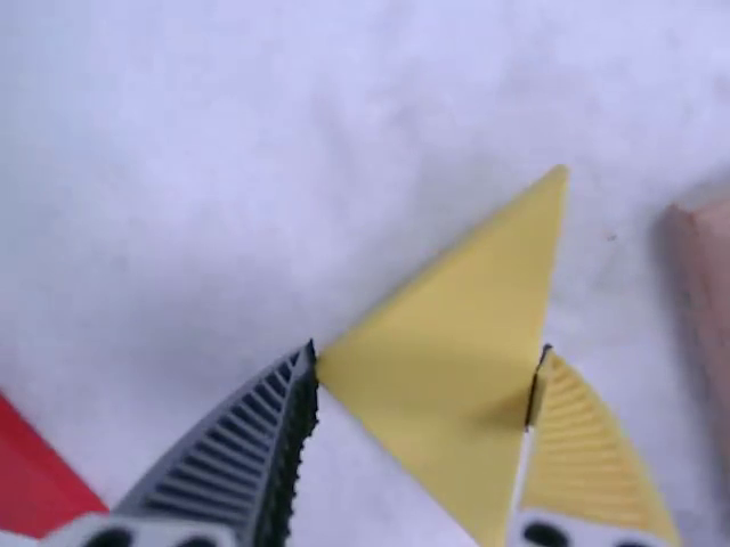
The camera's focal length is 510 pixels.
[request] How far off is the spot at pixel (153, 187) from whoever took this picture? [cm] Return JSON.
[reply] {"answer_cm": 11.4}
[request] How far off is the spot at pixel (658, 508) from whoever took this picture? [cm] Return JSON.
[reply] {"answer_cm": 8.2}
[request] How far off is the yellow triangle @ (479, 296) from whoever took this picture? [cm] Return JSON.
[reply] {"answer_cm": 11.0}
